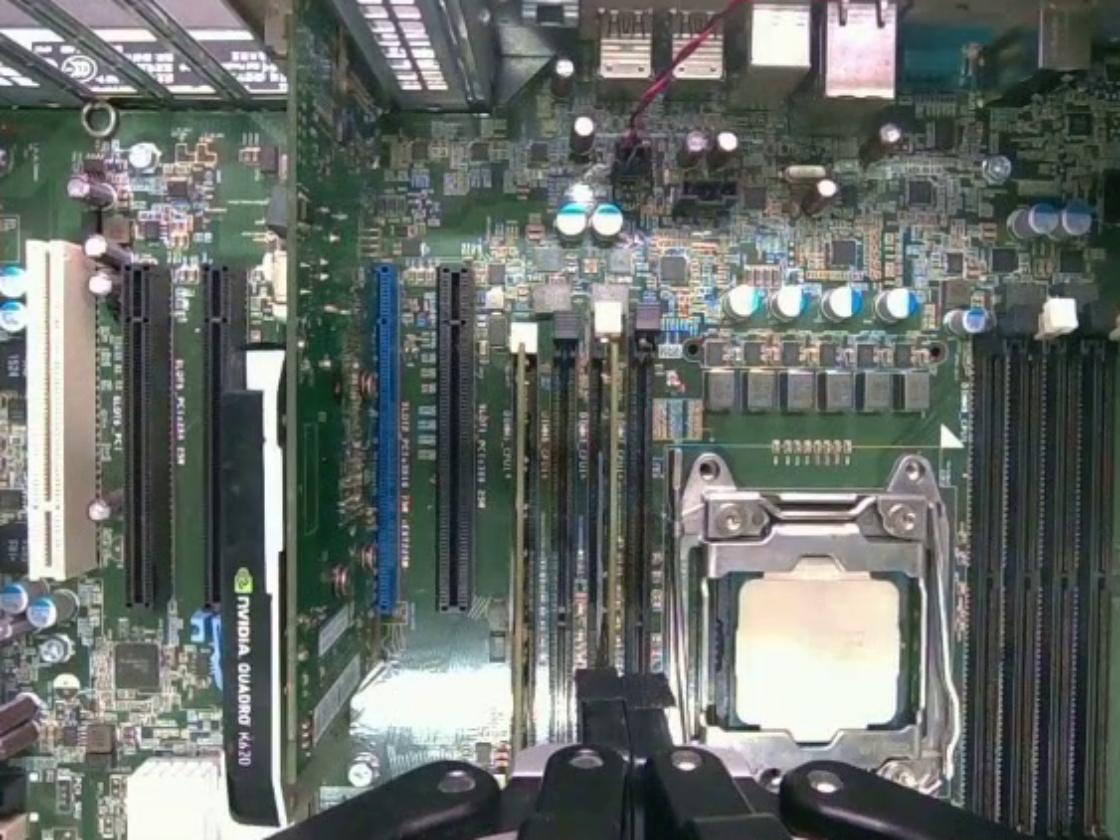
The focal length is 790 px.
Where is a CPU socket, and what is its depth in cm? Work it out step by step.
Pixel: (814, 641)
Endpoints: (677, 621), (949, 624)
Size in pixels = sqrt((949 - 677)^2 + (624 - 621)^2) = 272 px
Actual size ≈ 7.3 cm
Distance = focal length * actual size / size in pixels = 790 * 7.3 / 272 = 21.2 cm
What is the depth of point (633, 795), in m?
0.115
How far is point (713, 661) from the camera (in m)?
0.209
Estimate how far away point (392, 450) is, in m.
0.208
